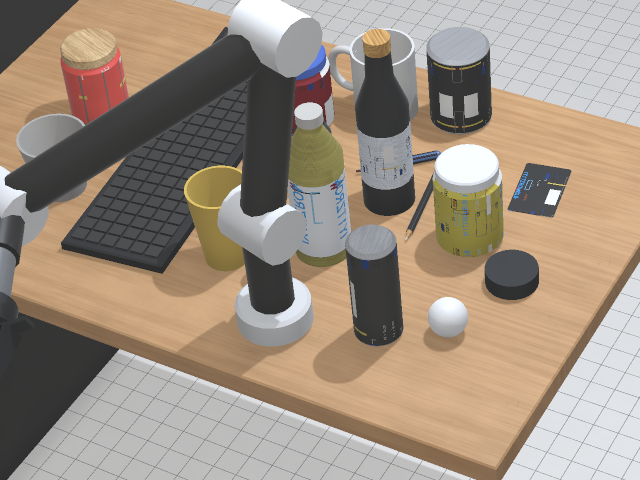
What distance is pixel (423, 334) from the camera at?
2.08m.
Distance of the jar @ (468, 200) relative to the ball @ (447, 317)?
0.14m.
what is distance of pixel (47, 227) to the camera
2.26m.
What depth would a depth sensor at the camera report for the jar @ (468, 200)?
2.10m.
